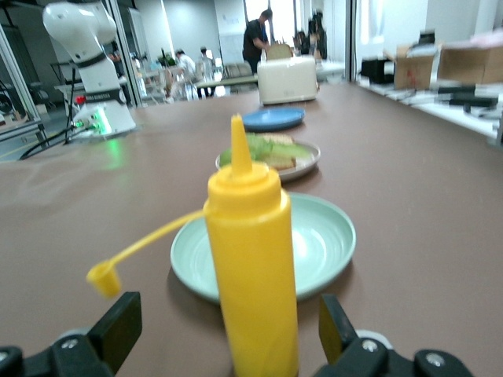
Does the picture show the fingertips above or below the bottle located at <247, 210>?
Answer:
below
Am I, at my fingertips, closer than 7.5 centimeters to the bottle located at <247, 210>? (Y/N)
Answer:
Y
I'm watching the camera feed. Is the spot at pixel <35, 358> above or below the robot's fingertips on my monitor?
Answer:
below
